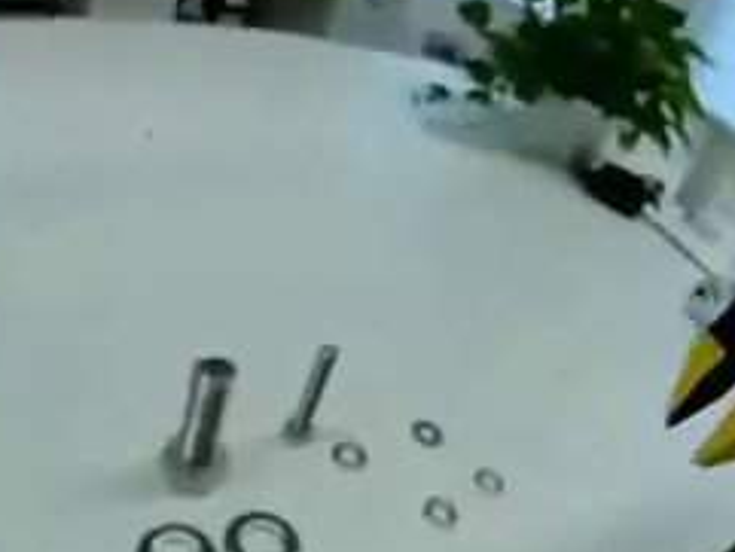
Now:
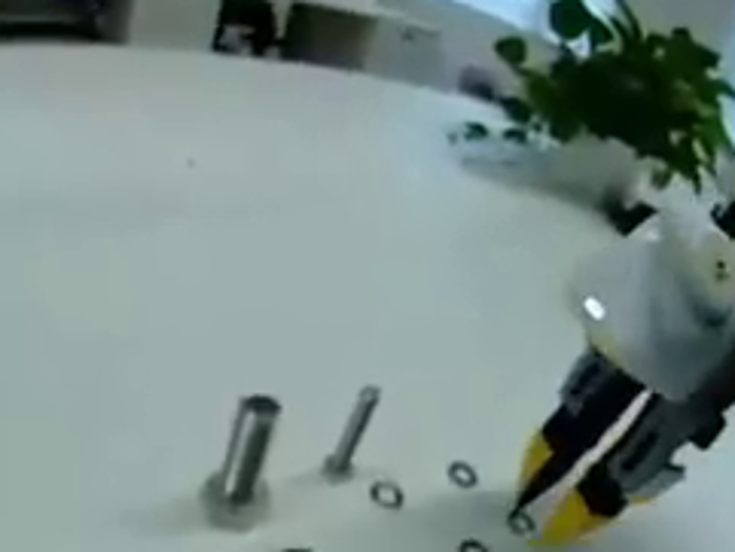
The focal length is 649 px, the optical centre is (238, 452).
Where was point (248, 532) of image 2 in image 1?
[208, 496]
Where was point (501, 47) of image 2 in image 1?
[465, 9]
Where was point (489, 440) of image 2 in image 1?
[452, 401]
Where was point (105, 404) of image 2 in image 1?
[63, 374]
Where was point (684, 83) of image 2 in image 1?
[650, 43]
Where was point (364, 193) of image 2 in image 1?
[325, 157]
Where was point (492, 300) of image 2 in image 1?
[455, 260]
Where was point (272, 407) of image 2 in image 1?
[228, 369]
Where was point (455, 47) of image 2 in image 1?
[420, 12]
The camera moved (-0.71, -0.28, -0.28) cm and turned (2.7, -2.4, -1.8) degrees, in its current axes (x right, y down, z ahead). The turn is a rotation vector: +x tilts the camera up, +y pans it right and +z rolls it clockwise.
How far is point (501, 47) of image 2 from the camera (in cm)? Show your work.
Match in image 1: (465, 9)
Lens distortion: too large to triangulate
Estimated depth ≈ 86.9 cm
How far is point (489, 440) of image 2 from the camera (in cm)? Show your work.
Match in image 1: (452, 401)
Lens distortion: too large to triangulate
Estimated depth ≈ 40.8 cm
